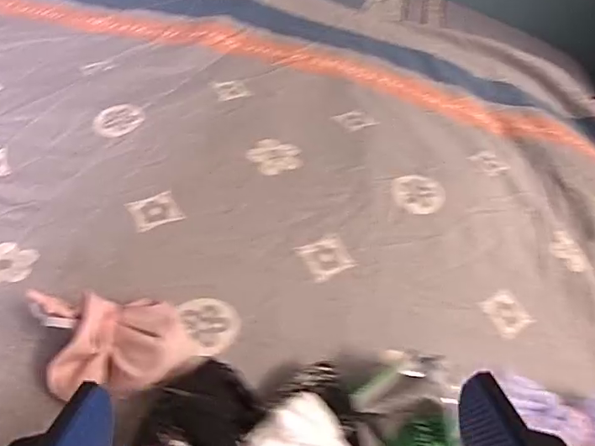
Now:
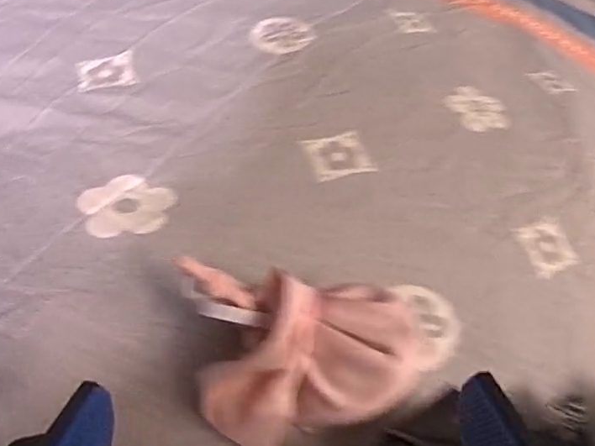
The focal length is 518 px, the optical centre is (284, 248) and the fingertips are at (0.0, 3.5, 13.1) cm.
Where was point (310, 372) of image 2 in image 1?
[114, 356]
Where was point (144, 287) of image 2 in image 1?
[17, 316]
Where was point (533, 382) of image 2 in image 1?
[302, 358]
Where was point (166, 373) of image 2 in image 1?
[32, 369]
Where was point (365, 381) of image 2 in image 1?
[147, 357]
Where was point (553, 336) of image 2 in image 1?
[325, 323]
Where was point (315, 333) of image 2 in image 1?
[114, 330]
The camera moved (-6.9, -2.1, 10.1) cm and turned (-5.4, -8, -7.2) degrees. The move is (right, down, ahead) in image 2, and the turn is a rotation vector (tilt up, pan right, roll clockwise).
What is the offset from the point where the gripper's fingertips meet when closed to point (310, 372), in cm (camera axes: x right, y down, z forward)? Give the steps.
In image 1: (114, 356)
Lens distortion: too large to triangulate
Depth by eye ≈ 18.1 cm
Right of the camera ≈ 0.9 cm
Down from the camera ≈ 4.5 cm
From the fingertips = (right, down, depth) - fingertips = (0.9, 4.5, 18.1) - (0.0, 3.5, 13.1) = (0.9, 1.0, 5.0) cm
Between the fingers? no
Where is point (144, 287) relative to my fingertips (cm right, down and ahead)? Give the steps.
In image 1: (17, 316)
Lens distortion: too large to triangulate
Depth by eye ≈ 21.6 cm
Right of the camera ≈ -6.0 cm
Down from the camera ≈ 1.7 cm
From the fingertips = (right, down, depth) - fingertips = (-6.0, 1.7, 21.6) - (0.0, 3.5, 13.1) = (-6.0, -1.8, 8.5) cm
Between the fingers? no
